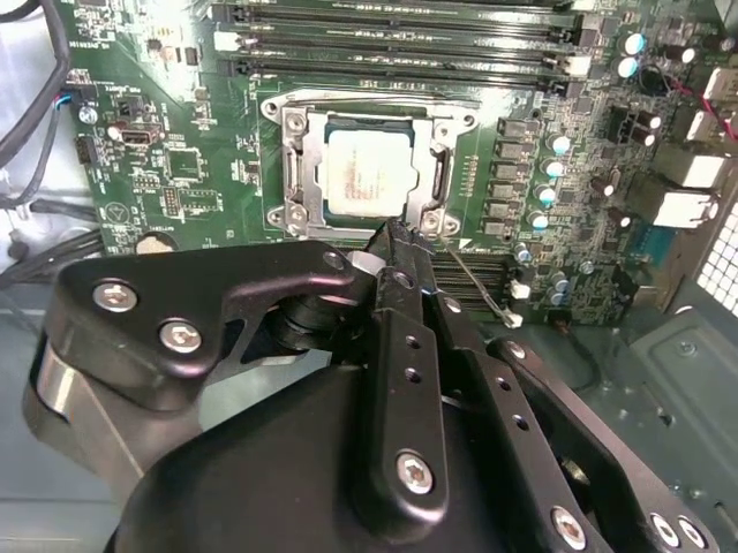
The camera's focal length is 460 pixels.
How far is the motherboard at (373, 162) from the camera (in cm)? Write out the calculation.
Actual size ~ 30.2 cm
Endpoints: (80, 162), (729, 162)
Size in the image = 729 - 80 = 649 px
Depth = focal length * actual size / size in the image = 460 * 30.2 / 649 = 21.4 cm
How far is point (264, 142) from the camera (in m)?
0.223
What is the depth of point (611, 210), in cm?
24.0
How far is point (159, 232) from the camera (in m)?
0.247
